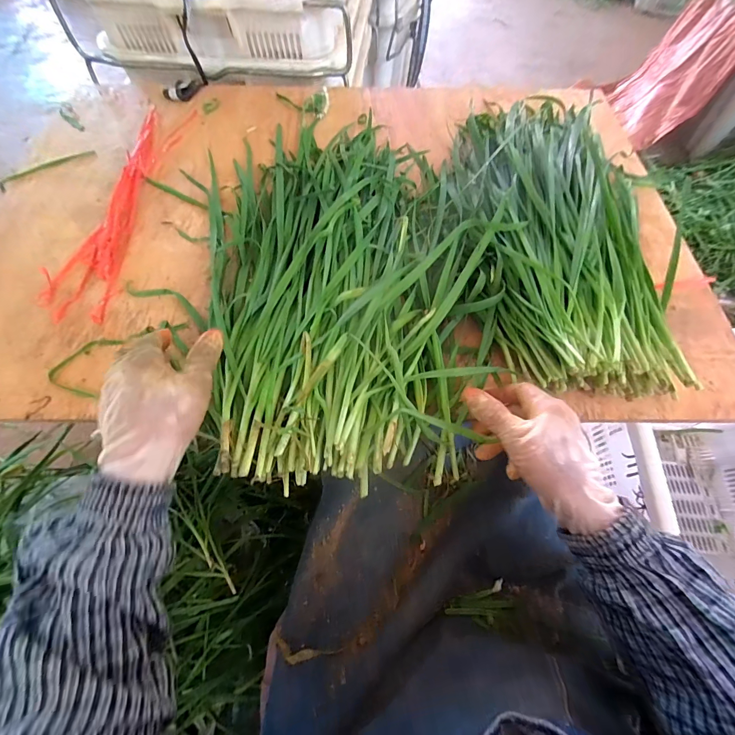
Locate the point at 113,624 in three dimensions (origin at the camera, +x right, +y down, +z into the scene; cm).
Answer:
(-14.4, 14.6, 19.9)

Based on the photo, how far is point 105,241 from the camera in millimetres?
422

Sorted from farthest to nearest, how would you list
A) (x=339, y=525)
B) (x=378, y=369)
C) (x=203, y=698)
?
(x=203, y=698), (x=339, y=525), (x=378, y=369)

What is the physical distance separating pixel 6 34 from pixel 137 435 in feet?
9.217

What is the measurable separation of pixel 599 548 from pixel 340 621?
0.764 feet

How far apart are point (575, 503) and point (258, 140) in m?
0.615

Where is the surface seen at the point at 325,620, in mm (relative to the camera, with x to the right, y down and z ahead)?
(-40, 237, 329)

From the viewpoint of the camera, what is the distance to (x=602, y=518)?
0.770ft

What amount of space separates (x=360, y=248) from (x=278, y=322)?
12.4 cm

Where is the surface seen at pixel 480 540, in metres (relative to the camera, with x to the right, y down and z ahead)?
(0.120, 0.183, 0.372)

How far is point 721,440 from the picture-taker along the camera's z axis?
2.668 feet

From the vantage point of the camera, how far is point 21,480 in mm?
452

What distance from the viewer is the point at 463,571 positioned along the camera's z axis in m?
0.357

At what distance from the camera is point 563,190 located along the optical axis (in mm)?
400

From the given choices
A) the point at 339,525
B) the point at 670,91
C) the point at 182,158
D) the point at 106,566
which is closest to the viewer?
the point at 106,566

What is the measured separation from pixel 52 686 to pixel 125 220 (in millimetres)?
466

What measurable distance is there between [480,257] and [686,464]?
0.847 m

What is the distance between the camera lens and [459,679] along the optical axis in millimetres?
275

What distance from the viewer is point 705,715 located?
0.680ft

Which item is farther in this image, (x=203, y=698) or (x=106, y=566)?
(x=203, y=698)

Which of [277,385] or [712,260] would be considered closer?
[277,385]

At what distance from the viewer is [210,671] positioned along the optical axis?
0.406 m
